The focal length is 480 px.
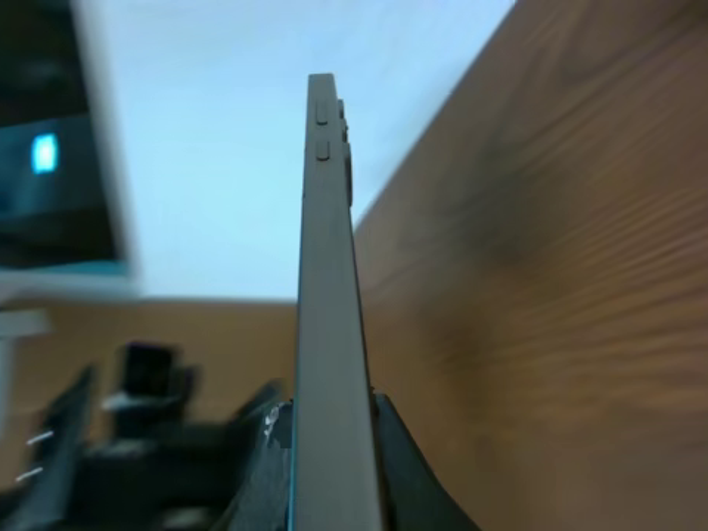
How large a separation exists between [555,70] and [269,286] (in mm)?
749

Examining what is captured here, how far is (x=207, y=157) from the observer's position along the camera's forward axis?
0.58 metres

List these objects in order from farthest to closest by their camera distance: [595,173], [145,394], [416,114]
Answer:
[416,114]
[595,173]
[145,394]

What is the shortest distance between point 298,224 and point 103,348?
0.42 m

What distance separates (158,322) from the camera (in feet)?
2.93

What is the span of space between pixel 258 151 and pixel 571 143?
0.36 m

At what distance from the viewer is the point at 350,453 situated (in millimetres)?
64

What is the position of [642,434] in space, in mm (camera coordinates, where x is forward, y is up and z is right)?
(293, -100, 170)

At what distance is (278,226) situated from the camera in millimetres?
768

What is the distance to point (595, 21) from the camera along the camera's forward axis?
1.134ft

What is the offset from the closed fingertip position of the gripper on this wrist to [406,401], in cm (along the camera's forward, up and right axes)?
(48.0, -12.8, 6.8)

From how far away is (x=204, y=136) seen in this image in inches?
21.60

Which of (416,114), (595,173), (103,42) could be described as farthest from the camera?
(416,114)

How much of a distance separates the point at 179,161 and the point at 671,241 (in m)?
0.52

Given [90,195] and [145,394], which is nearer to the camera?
[145,394]

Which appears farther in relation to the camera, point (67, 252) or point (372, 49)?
point (67, 252)

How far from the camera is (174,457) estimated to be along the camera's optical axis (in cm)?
28.3

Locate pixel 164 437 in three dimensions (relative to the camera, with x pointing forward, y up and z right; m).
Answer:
(0.288, -0.106, -0.117)

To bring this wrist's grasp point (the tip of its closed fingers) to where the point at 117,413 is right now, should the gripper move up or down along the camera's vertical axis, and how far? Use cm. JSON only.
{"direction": "down", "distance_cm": 6.1}

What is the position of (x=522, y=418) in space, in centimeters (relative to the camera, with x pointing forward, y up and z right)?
(38.8, -12.1, 13.3)

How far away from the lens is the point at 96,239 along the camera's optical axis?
0.73 meters

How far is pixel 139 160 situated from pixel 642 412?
56.7cm

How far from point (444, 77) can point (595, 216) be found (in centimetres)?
24.0

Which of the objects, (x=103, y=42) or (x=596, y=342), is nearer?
(x=596, y=342)

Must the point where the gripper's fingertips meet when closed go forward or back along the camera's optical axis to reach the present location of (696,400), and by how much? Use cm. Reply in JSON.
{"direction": "forward", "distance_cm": 17.1}

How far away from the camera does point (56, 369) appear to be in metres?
0.76

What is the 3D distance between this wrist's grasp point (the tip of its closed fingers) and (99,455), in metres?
0.23
